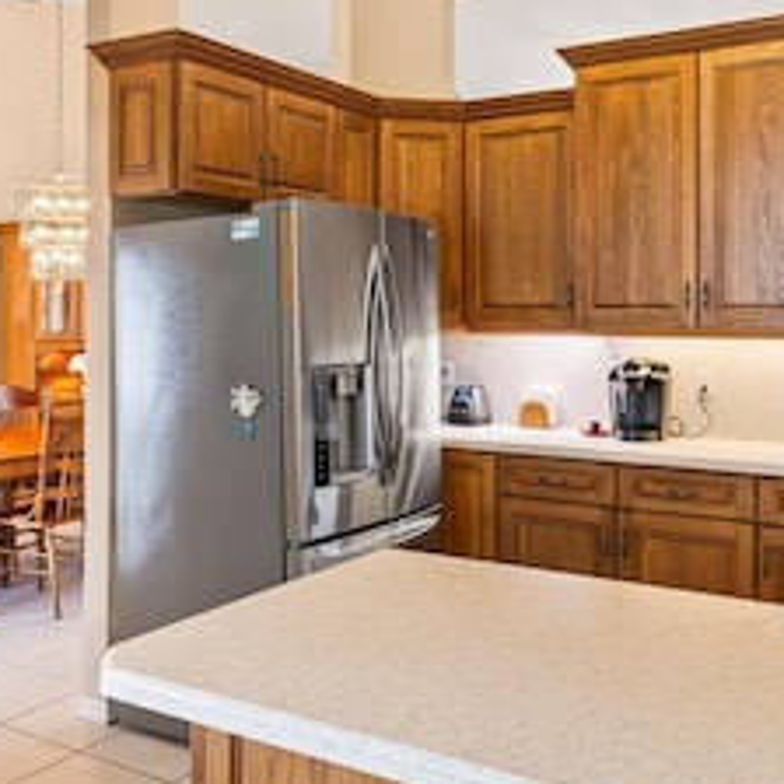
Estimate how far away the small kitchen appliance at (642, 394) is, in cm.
399.8
